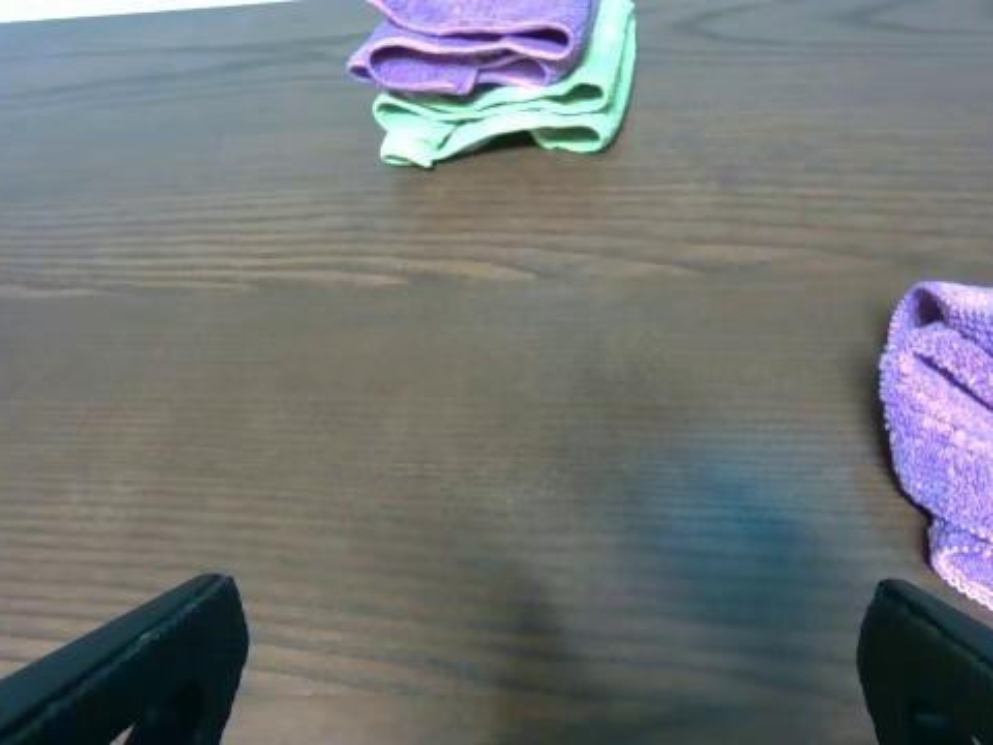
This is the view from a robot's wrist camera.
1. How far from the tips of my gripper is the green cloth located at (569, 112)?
318 millimetres.
